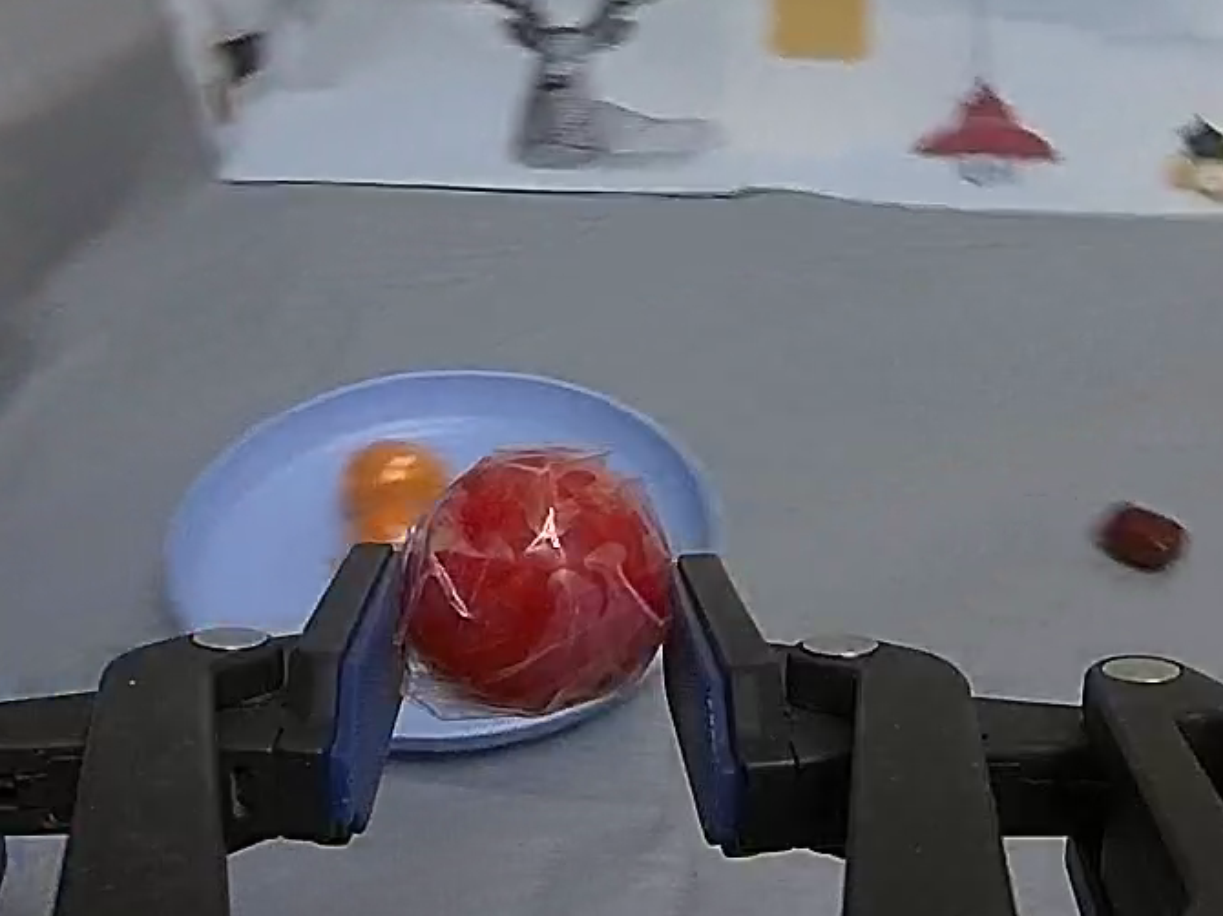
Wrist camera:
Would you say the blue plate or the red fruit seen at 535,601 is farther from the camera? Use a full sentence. Of the blue plate and the red fruit seen at 535,601, the camera is farther from the blue plate.
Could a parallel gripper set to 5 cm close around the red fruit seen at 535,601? yes
